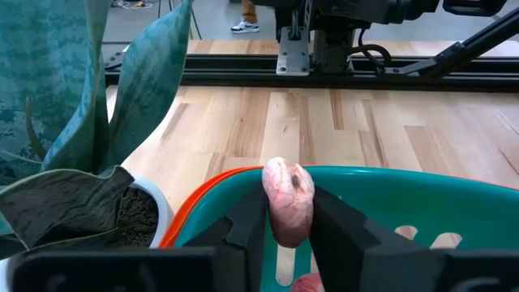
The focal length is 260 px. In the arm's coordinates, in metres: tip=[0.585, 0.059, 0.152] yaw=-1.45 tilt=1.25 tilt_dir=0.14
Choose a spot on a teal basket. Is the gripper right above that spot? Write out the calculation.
Teal basket: pixel (436, 203)
Spot straight below the gripper: (285, 194)
Gap right in the image ≈ 0.093 m
Gap up in the image ≈ 0.029 m, after correcting for the viewing angle (in raw pixels, the point is below the landing spot)
Image right, in the arm's axes = (cos(yaw), sin(yaw)) = (cos(-1.45), sin(-1.45)) = (0.121, -0.993)
Image up, in the arm's axes = (-sin(yaw), cos(yaw)) = (0.993, 0.121)
Move = gap right × image right + gap up × image up = 0.093 × (0.121, -0.993) + 0.029 × (0.993, 0.121) = (0.040, -0.089) m
Goal = tip + move = (0.585, 0.059) + (0.040, -0.089) = (0.625, -0.030) m
Distance to move = √(0.040² + (-0.089)²) = 0.098 m
Lined up (within 0.02 m)? 0.098 ≥ 0.02, so no
